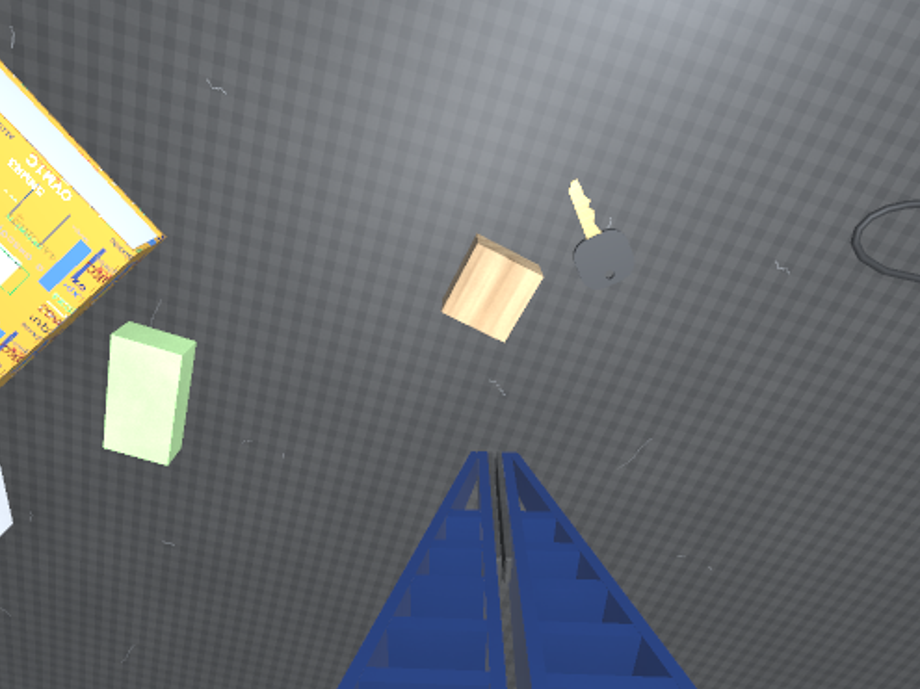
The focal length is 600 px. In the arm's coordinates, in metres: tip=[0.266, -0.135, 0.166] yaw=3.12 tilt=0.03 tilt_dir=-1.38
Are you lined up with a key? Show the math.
Key: at (599, 247)
Spot straight below the gripper: (482, 306)
Offset right in the image ≈ 0.049 m
Offset up in the image ≈ 0.022 m
Image right, in the arm's axes = (cos(yaw), sin(yaw)) = (cos(3.12), sin(3.12)) = (-1.000, 0.022)
Image up, in the arm's axes = (-sin(yaw), cos(yaw)) = (-0.022, -1.000)
Move = offset right × image right + offset up × image up = 0.049 × (-1.000, 0.022) + 0.022 × (-0.022, -1.000) = (-0.049, -0.021) m
Goal = tip + move = (0.266, -0.135) + (-0.049, -0.021) = (0.217, -0.156) m
Distance to move = √((-0.049)² + (-0.021)²) = 0.053 m
Lined up (within 0.02 m)? 0.053 ≥ 0.02, so no
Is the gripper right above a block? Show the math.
Block: at (491, 288)
Spot straight below the gripper: (482, 306)
Offset right in the image ≈ 0.004 m
Offset up in the image ≈ 0.008 m
Image right, in the arm's axes = (cos(yaw), sin(yaw)) = (cos(3.12), sin(3.12)) = (-1.000, 0.022)
Image up, in the arm's axes = (-sin(yaw), cos(yaw)) = (-0.022, -1.000)
Move = offset right × image right + offset up × image up = 0.004 × (-1.000, 0.022) + 0.008 × (-0.022, -1.000) = (-0.004, -0.008) m
Goal = tip + move = (0.266, -0.135) + (-0.004, -0.008) = (0.262, -0.143) m
Distance to move = √((-0.004)² + (-0.008)²) = 0.009 m
Lined up (within 0.02 m)? 0.009 < 0.02, so yes
